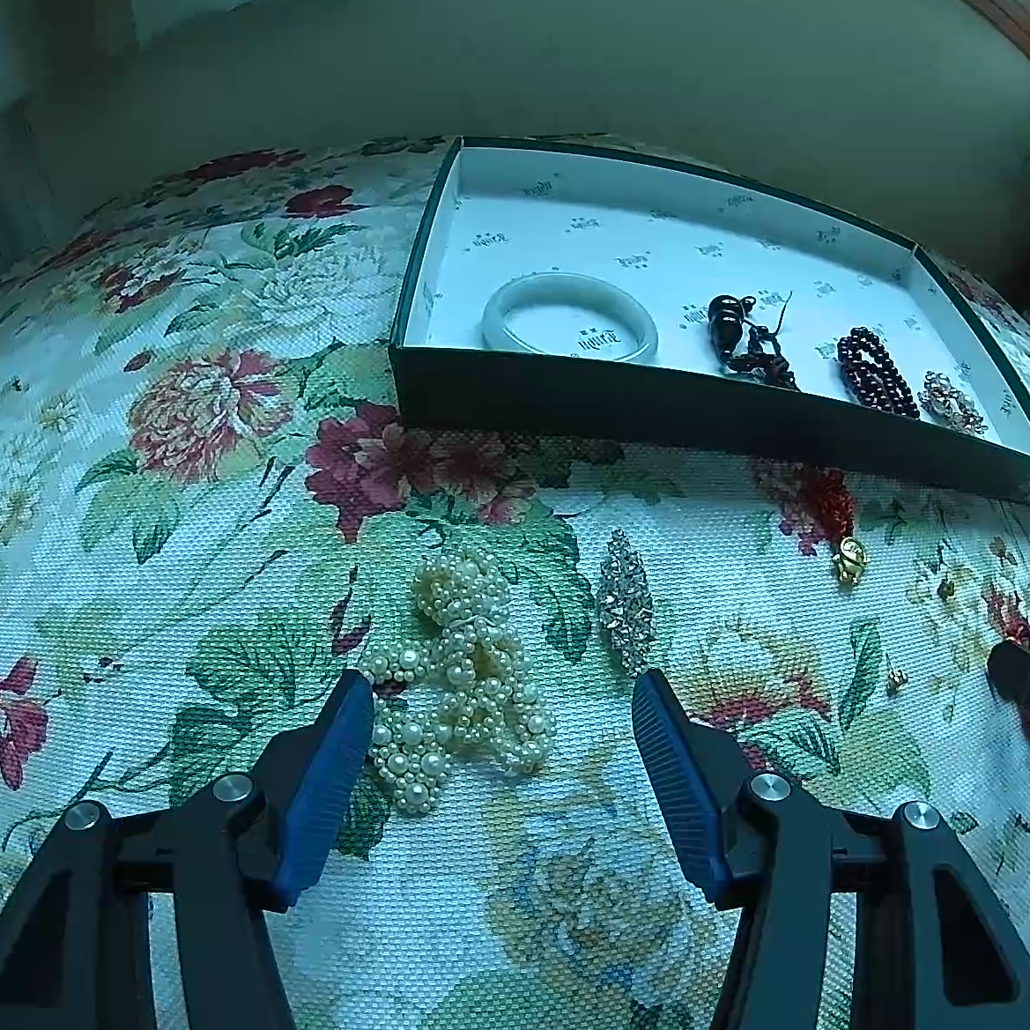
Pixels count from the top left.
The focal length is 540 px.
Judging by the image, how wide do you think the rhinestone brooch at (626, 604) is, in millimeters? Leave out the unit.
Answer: 15
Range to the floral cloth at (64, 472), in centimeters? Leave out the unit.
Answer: 16.1
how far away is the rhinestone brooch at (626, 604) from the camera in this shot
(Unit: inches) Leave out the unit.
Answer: 5.5
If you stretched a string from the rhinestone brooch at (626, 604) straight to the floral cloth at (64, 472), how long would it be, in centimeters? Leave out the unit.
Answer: 21.0
